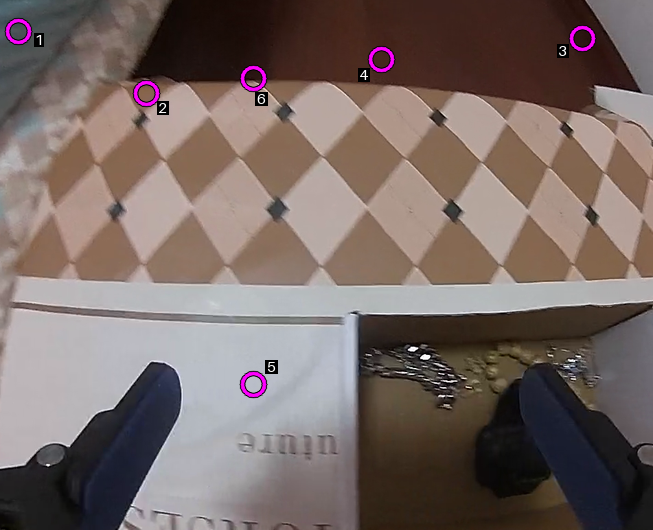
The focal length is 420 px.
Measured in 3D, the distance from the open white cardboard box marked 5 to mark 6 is 0.85 m.
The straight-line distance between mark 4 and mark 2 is 0.78 m.
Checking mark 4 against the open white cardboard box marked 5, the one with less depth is the open white cardboard box marked 5.
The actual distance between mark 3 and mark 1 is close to 1.44 m.
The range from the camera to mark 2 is 0.32 m.
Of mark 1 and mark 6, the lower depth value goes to mark 1.
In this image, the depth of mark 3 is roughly 1.03 m.
